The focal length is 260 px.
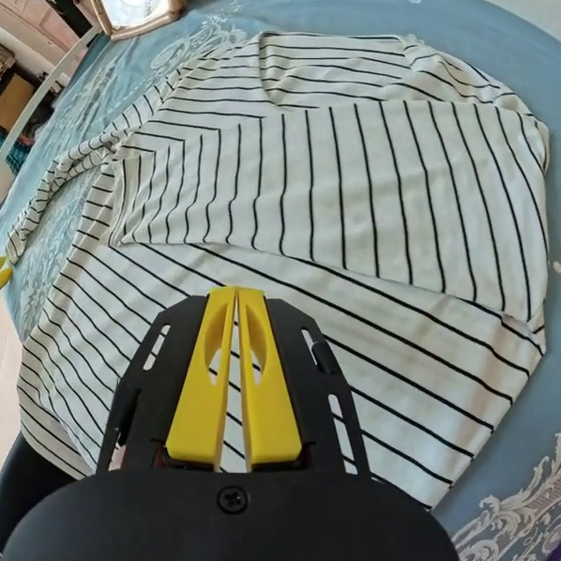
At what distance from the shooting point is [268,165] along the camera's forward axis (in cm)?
30.4

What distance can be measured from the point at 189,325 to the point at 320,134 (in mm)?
293

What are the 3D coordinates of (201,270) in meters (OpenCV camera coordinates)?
(-0.092, -0.012, 0.297)

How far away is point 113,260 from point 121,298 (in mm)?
69

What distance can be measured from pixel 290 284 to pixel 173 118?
359mm

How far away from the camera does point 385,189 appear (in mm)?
259

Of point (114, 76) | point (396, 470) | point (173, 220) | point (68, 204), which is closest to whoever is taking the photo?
point (396, 470)

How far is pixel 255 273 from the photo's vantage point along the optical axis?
0.278 meters

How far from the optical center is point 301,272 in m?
0.264

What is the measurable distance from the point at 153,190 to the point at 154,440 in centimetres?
38.6

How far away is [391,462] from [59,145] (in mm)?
1029

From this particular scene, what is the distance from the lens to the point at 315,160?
289 millimetres

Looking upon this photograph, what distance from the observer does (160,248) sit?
32.4 centimetres

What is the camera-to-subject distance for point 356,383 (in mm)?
225

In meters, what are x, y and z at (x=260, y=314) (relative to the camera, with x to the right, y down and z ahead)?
(-0.008, 0.013, 0.101)

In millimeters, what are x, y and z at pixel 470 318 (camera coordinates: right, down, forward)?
(172, 30, 205)

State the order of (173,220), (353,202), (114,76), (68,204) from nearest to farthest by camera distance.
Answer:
(353,202), (173,220), (68,204), (114,76)

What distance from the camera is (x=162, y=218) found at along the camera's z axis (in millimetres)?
321

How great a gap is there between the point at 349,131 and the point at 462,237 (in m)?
0.172

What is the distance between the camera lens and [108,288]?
0.338 metres

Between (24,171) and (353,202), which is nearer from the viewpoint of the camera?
(353,202)

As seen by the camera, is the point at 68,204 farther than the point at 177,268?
Yes

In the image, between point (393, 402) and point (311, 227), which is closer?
point (393, 402)
